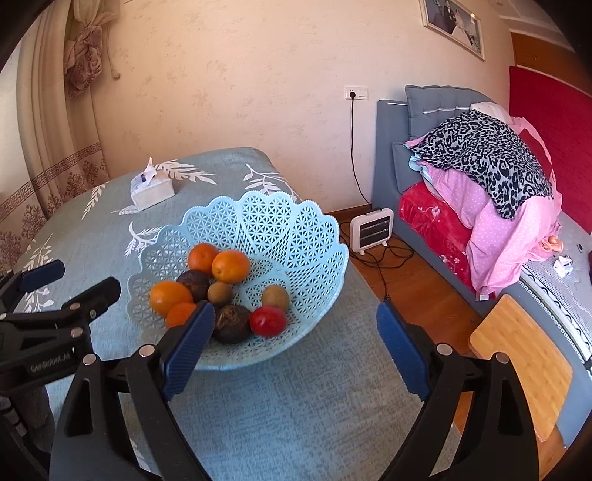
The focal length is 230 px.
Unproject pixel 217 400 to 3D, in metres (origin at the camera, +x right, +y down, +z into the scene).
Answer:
(-0.059, 0.122, 0.137)

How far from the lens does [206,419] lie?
0.406 feet

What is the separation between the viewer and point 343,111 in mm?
1220

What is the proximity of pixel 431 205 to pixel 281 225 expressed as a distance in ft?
3.827

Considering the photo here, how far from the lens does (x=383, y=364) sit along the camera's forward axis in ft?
0.498

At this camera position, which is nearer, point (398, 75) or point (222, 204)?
point (222, 204)

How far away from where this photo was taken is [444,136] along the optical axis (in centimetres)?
104.8

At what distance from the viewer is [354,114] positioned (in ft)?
4.086

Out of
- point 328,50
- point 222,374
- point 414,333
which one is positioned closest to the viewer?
point 414,333

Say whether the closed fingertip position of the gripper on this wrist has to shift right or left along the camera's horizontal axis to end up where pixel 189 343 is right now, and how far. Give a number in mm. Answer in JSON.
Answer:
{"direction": "left", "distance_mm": 43}

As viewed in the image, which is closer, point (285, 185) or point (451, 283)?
point (285, 185)

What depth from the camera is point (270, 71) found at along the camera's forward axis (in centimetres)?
96.8

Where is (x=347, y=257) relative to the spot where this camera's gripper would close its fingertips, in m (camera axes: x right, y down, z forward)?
(0.041, -0.025, 0.045)

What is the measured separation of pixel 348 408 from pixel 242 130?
127.0 cm

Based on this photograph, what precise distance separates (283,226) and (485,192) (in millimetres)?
1005

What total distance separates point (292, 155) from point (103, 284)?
1.306 metres

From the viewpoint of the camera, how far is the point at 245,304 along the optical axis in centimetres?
21.6

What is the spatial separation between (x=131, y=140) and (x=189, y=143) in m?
0.349

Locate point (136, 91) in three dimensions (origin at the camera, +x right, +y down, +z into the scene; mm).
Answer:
(-821, -791, 774)

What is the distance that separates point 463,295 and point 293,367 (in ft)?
4.080

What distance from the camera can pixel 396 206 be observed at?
138.8cm

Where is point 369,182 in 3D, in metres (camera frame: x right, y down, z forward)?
(0.563, -0.447, 1.572)

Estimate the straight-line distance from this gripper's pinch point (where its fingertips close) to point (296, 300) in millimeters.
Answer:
81

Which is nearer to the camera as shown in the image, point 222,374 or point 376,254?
point 222,374

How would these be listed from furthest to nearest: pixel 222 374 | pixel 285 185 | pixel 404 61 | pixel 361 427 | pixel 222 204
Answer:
pixel 404 61 → pixel 285 185 → pixel 222 204 → pixel 222 374 → pixel 361 427

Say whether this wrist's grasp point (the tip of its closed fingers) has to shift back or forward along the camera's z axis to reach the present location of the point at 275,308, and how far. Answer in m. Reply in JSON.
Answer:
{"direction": "forward", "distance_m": 0.050}

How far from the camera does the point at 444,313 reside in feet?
3.143
